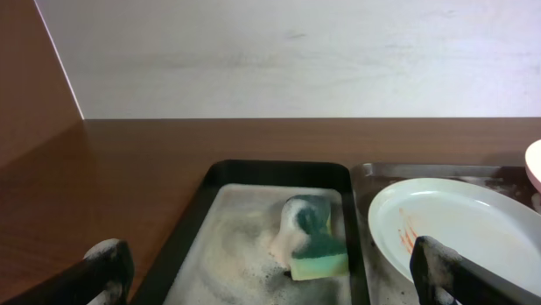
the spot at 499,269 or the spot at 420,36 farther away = spot at 420,36
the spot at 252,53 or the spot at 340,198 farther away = spot at 252,53
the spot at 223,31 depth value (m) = 0.560
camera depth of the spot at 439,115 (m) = 0.588
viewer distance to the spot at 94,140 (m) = 0.584
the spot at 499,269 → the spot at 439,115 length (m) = 0.397
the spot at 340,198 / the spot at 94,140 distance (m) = 0.507
